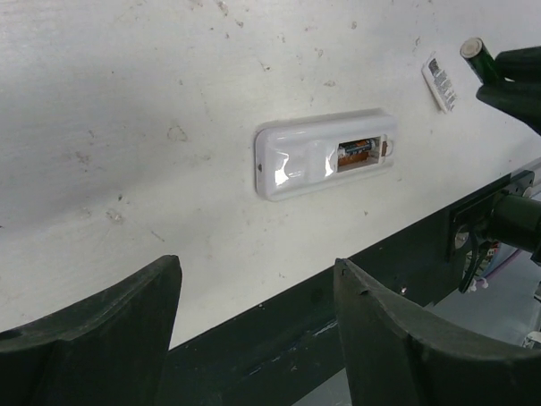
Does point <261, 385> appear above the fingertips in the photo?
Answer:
no
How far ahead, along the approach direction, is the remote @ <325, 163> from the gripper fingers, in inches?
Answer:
4.8
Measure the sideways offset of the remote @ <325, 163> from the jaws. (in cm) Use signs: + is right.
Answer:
+4.3
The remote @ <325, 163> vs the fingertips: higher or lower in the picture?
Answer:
higher
